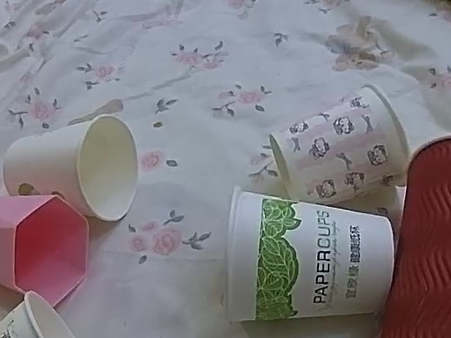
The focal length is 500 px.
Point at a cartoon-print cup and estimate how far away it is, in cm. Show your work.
Pixel: (348, 150)
Opposite edges: (284, 183), (401, 125)
Size in the image = sqrt((401 - 284)^2 + (183 - 125)^2) = 131 px
Physical size: about 7.7 cm
Distance = focal length * physical size / size in the image = 500 * 7.7 / 131 = 29.4 cm
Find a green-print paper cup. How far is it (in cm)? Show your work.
Pixel: (299, 258)
Opposite edges: (227, 254), (393, 261)
Size in the image = sqrt((393 - 227)^2 + (261 - 254)^2) = 166 px
Physical size: about 8.2 cm
Distance = focal length * physical size / size in the image = 500 * 8.2 / 166 = 24.7 cm
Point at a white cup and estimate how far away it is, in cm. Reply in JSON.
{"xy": [88, 164], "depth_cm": 30.5}
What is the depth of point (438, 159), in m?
0.250
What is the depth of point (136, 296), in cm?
30.0
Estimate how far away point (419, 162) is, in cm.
26.4
